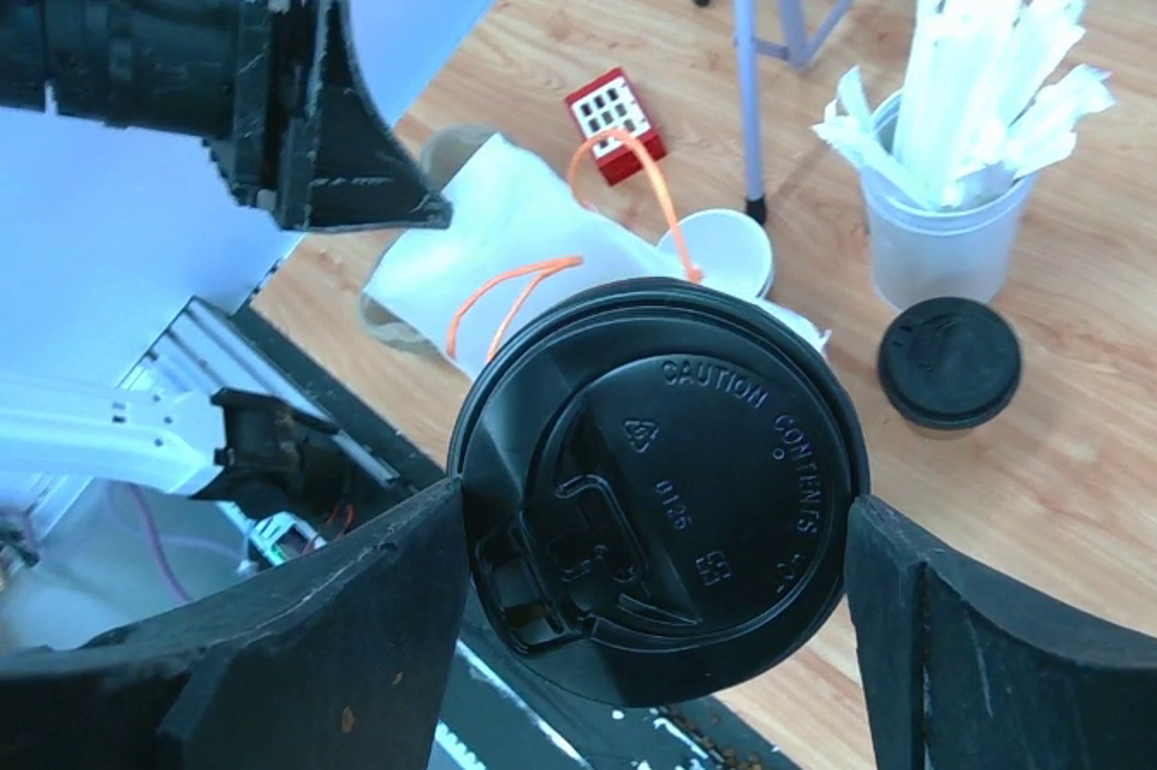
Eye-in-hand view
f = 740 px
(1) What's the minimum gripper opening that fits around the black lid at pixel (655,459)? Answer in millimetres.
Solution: 76 millimetres
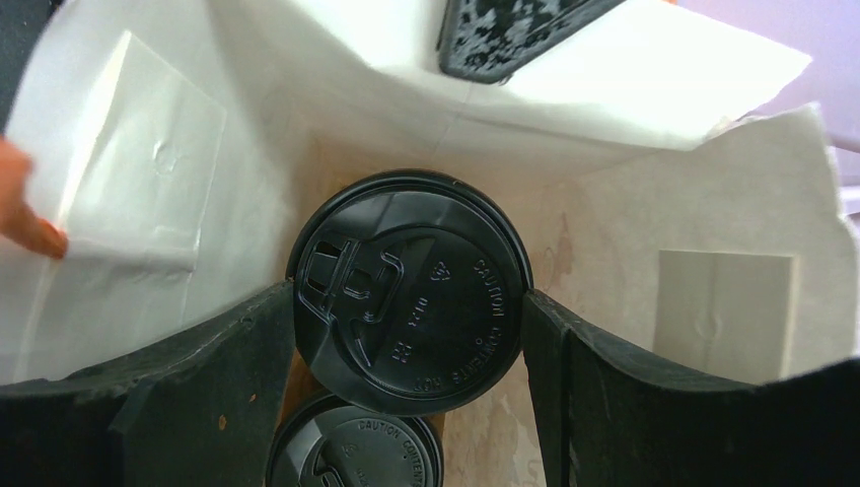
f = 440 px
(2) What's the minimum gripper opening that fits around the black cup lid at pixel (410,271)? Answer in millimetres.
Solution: 77 millimetres
